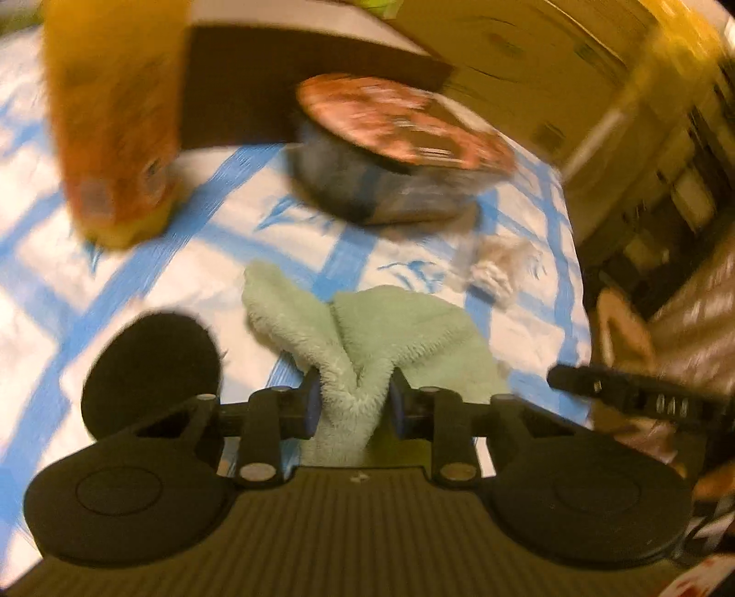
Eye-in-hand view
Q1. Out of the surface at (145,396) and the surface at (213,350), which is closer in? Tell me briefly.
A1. The surface at (145,396) is nearer the lens.

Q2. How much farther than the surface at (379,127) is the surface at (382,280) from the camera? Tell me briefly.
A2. It's 0.045 m deeper.

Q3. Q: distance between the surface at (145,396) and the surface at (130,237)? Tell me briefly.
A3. It comes to 0.105 m.

